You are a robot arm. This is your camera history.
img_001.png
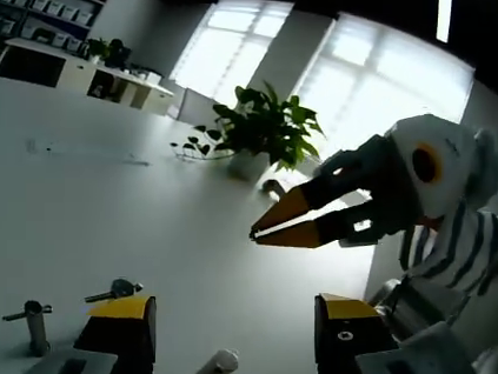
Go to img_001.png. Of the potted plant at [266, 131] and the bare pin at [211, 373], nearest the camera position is the bare pin.
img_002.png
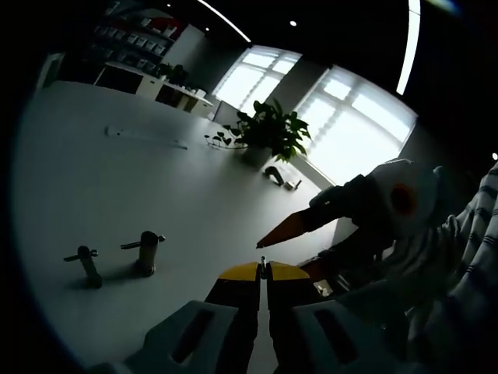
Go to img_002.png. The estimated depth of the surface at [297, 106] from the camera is 243.3 cm.
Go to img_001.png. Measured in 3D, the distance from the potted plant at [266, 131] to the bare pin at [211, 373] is 76.4 cm.
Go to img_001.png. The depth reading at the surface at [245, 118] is 84.4 cm.
